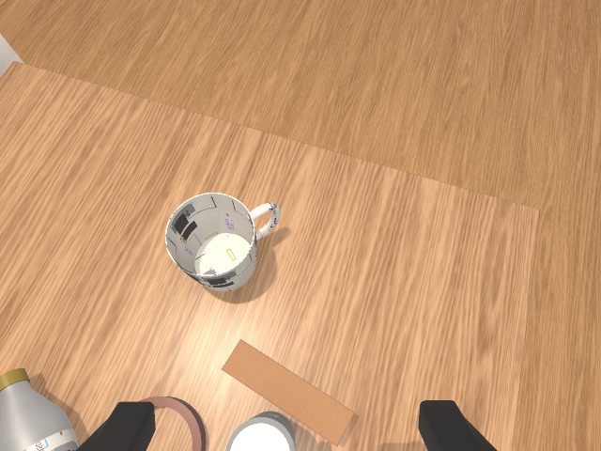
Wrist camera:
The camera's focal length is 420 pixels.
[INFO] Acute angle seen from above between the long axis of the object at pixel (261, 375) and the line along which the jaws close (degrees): 31
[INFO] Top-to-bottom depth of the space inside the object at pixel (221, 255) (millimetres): 94
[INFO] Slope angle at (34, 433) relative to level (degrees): 30
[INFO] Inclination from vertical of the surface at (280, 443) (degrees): 90
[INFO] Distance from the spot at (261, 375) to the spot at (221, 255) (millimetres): 157
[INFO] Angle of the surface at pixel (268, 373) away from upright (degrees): 90
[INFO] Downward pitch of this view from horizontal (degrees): 68
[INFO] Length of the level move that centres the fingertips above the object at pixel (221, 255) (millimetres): 172
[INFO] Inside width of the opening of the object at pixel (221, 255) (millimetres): 85
